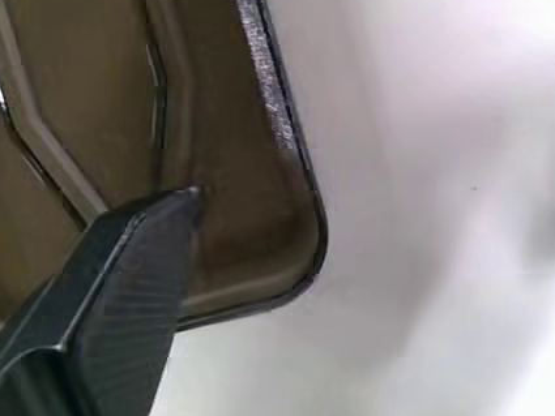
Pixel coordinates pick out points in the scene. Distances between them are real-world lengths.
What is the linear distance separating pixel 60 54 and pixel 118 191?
3.1 centimetres

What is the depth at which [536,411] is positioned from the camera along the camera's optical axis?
0.112 m

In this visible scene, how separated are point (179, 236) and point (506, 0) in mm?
80

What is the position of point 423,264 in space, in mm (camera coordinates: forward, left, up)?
(108, -31, -12)

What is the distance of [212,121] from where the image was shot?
10.4 centimetres

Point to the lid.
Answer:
[93,51]

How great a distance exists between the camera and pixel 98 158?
0.111 m

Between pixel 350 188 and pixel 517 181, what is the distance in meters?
0.035

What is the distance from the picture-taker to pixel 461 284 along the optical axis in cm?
10.8

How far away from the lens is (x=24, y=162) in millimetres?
113

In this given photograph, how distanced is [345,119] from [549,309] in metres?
0.059

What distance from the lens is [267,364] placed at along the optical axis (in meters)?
0.111

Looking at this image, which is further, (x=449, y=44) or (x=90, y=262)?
(x=449, y=44)

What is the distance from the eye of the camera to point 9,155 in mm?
113

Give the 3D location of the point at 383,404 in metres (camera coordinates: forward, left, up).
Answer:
(0.115, -0.023, -0.043)

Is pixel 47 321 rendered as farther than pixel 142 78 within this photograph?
No

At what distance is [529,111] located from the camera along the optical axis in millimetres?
102
